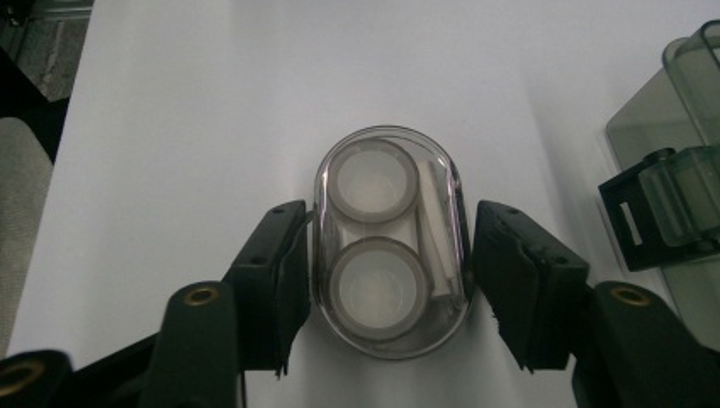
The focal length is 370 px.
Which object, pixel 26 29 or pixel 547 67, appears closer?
pixel 547 67

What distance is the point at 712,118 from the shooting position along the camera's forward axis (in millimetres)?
84

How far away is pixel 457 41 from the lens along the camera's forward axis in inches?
5.56

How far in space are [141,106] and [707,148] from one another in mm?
169

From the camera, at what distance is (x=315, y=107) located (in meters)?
0.132

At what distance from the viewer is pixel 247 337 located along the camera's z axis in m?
0.067

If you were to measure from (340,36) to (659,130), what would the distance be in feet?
0.358

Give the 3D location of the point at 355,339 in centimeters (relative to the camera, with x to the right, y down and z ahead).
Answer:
(-0.1, 3.4, 9.3)

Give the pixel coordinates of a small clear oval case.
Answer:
(374,182)

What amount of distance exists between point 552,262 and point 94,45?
0.584ft

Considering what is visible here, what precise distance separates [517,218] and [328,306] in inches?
1.83

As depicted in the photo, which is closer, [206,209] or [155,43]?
[206,209]

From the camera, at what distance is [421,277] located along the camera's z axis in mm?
83

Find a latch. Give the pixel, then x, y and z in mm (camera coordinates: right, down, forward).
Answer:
(646,211), at (76, 2, 97)

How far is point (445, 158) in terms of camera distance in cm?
9.3

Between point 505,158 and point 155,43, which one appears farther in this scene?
point 155,43

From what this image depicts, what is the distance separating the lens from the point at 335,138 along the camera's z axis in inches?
5.03

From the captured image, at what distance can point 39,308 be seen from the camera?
0.363 ft

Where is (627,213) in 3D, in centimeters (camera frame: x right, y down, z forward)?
(7.5, 0.3, 10.3)
